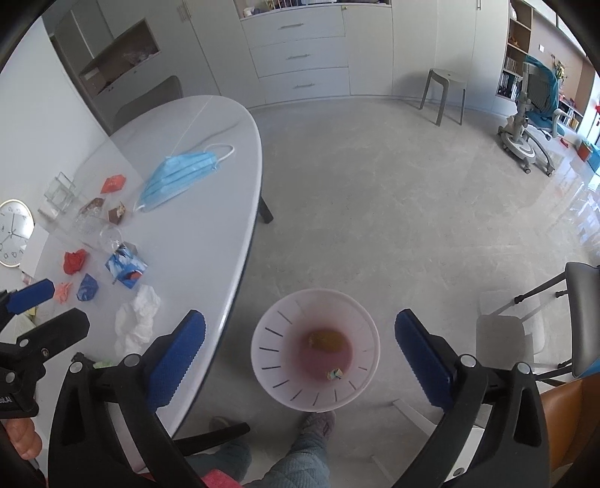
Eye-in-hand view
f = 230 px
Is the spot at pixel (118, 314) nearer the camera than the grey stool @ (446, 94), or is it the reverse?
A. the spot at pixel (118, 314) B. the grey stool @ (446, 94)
A. the spot at pixel (118, 314)

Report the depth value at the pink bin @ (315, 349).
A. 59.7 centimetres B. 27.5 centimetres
A. 59.7 centimetres

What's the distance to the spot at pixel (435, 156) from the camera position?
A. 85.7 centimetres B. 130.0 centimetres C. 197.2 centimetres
B. 130.0 centimetres

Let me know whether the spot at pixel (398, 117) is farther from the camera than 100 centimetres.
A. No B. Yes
B. Yes

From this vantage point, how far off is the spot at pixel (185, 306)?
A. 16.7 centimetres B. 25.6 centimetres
B. 25.6 centimetres

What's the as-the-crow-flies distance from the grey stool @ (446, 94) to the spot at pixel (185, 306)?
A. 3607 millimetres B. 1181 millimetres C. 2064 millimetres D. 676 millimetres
C. 2064 millimetres

